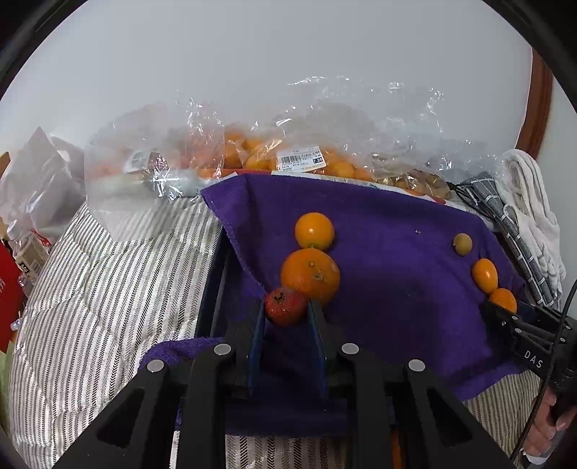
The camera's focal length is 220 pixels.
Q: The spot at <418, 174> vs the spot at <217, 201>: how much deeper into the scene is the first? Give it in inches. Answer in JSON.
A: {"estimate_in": 4.0}
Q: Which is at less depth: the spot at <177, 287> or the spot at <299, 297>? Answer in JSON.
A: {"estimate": "spot at <299, 297>"}
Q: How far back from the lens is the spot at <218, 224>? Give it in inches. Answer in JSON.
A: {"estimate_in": 8.1}
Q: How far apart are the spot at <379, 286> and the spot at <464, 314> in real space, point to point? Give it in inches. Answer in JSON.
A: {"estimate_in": 3.9}
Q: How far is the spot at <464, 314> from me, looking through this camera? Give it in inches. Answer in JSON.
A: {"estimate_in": 6.0}
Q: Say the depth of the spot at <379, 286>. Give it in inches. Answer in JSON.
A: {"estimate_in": 6.7}
